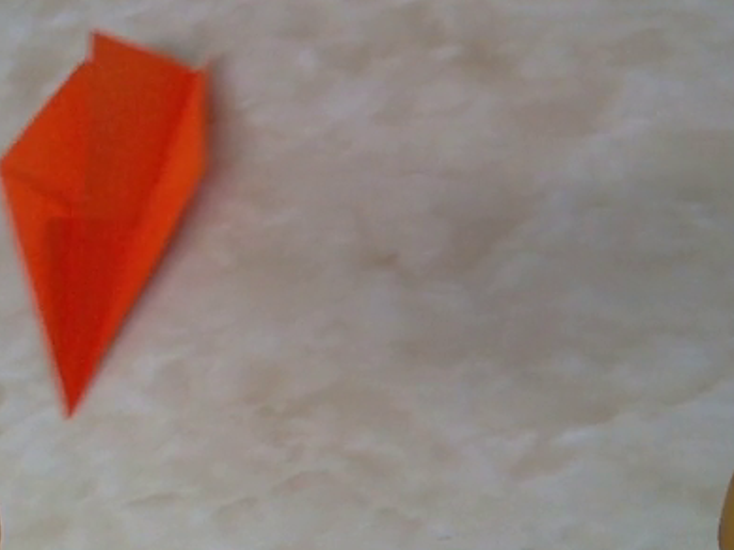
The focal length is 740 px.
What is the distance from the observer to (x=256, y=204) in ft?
1.27

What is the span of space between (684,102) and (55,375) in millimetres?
336

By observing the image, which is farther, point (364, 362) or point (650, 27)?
point (650, 27)

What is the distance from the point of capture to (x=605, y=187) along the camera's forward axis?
35.8 centimetres

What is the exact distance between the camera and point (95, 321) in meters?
0.36

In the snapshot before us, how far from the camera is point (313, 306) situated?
14.04 inches

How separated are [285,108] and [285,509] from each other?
0.21m

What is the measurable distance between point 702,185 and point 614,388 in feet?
0.36

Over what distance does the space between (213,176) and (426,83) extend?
12.7 centimetres

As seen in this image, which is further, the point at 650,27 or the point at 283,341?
the point at 650,27

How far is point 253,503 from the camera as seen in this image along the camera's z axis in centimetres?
32.2

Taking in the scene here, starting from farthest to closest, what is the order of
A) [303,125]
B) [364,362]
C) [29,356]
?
[303,125] > [29,356] > [364,362]

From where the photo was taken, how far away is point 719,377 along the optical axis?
31.2 centimetres

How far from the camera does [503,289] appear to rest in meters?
0.34

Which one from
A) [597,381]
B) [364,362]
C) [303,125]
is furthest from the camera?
[303,125]

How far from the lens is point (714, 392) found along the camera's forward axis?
31.0cm

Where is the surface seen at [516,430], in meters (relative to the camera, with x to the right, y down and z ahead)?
(0.063, 0.065, 0.317)

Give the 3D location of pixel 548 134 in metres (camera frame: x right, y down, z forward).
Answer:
(0.093, -0.072, 0.375)

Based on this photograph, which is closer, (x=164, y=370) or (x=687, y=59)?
(x=164, y=370)

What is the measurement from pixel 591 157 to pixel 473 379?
0.420 ft

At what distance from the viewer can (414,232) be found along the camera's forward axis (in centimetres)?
36.5

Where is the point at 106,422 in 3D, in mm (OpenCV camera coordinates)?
(-122, 69, 349)
